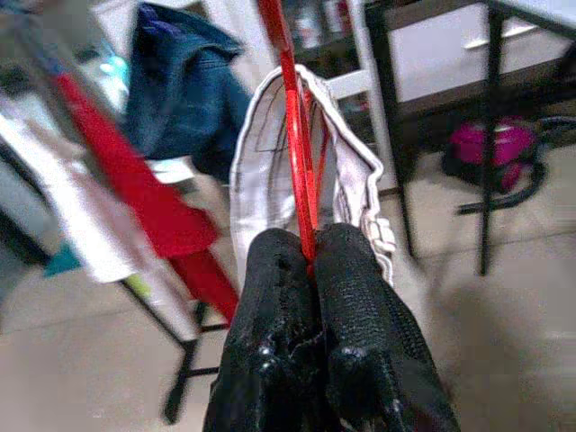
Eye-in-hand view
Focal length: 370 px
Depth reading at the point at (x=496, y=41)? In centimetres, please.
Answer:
Seen from the camera, the point at (x=496, y=41) lies at a depth of 66.6 centimetres.
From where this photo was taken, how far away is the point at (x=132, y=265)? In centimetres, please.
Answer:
The photo places the point at (x=132, y=265) at a depth of 65.5 centimetres.
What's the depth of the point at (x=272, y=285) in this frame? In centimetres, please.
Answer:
The point at (x=272, y=285) lies at roughly 6.9 centimetres from the camera.
